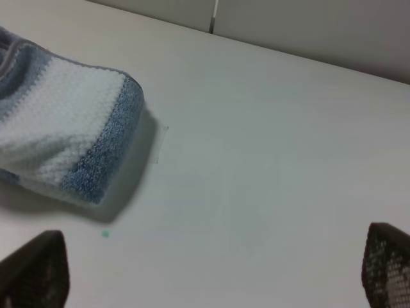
Quick one: fingertip distance to the towel near (x=59, y=142)?
I'd put it at 12.0 inches.
